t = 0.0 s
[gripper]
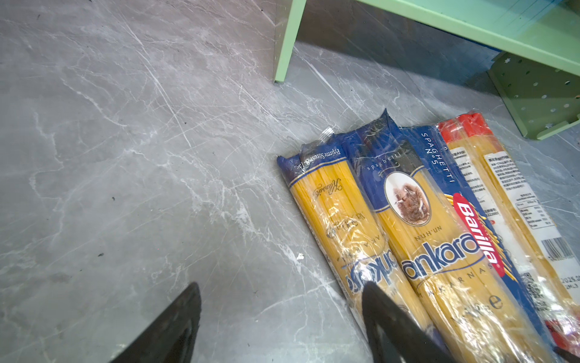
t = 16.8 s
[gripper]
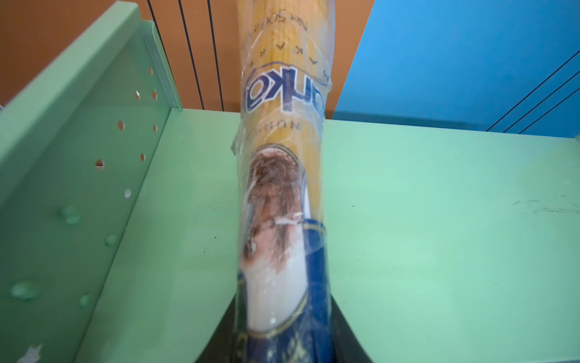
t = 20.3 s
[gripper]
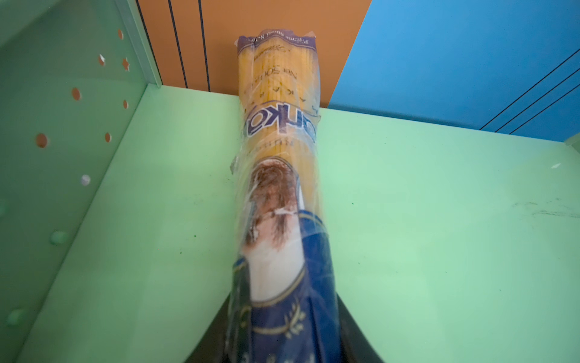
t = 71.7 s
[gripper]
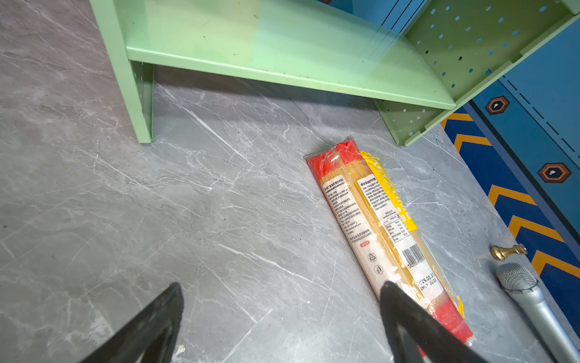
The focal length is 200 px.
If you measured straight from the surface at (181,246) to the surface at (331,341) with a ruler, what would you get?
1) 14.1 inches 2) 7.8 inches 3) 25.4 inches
2)

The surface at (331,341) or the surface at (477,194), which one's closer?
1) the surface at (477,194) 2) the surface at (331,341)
2)

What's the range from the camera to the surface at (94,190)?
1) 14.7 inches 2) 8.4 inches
2)

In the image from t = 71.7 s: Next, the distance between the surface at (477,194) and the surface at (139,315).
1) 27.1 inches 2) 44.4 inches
1)

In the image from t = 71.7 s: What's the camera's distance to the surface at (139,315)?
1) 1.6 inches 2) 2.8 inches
2)

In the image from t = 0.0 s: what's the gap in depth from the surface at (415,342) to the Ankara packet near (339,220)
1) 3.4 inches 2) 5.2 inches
2)

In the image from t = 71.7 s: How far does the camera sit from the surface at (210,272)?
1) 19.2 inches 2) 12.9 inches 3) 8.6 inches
3)

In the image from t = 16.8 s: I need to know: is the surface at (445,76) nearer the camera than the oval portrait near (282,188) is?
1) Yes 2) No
2)

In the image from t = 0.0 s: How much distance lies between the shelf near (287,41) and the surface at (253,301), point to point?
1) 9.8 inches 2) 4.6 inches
1)

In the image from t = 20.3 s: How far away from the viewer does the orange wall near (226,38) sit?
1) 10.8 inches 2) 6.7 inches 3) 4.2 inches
1)

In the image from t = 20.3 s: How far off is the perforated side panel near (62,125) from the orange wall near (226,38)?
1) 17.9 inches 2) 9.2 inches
2)

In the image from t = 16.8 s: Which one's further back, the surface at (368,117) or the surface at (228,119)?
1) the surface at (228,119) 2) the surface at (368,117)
2)

